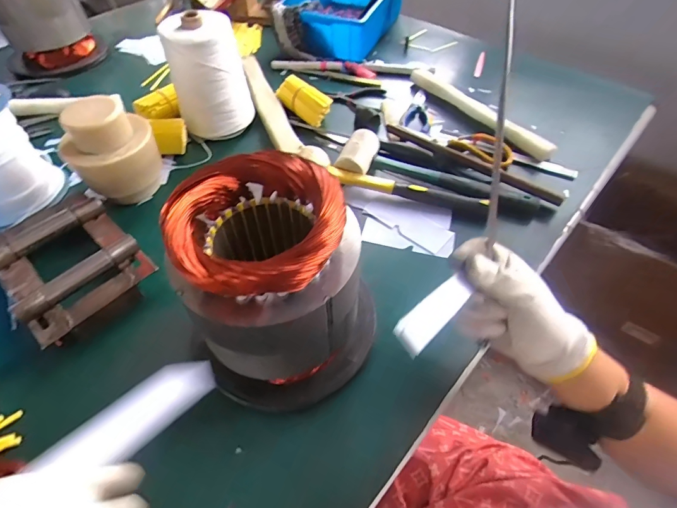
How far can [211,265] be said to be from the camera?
0.821 feet

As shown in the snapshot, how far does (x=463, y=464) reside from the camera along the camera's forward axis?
46.1cm

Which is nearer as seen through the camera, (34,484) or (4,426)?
(34,484)

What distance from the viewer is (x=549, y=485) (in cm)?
43.6

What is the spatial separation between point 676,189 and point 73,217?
1.430 m

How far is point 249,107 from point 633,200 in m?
1.148

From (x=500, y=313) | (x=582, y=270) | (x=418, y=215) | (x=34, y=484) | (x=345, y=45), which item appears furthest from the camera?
(x=582, y=270)

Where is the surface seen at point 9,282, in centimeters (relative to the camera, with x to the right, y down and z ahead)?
(-37.8, 3.2, 43.9)

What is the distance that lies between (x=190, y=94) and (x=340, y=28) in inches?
13.93

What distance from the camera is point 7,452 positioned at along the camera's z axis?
13.76 inches

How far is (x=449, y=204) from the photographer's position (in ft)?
1.730

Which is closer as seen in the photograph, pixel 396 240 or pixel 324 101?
pixel 396 240

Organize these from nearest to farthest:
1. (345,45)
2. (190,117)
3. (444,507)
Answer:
(444,507)
(190,117)
(345,45)

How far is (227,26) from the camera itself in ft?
1.845

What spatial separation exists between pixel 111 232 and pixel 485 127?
23.55 inches

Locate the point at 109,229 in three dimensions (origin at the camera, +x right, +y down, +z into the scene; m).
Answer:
(-0.290, -0.032, 0.483)

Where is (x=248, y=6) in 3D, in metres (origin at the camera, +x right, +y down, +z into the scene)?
(-0.228, -0.625, 0.966)

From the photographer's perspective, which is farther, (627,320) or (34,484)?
(627,320)

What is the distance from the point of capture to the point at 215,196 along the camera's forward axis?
1.037 ft

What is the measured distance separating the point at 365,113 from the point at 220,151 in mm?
260

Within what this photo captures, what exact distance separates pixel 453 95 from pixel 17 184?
70.4 cm

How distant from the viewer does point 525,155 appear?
0.609 m

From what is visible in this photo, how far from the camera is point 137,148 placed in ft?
1.616
